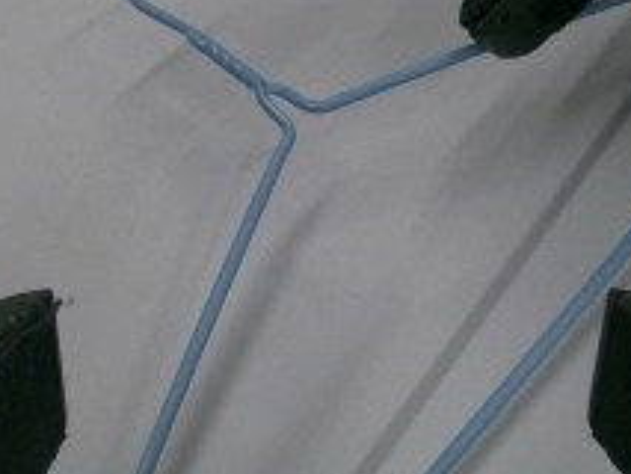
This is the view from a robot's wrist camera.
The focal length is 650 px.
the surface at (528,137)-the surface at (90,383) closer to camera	the surface at (90,383)
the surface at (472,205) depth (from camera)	9.6 inches
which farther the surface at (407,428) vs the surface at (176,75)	the surface at (176,75)
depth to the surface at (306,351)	8.0 inches
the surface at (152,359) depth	7.8 inches
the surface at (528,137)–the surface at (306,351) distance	5.1 inches
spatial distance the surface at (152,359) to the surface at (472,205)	5.0 inches
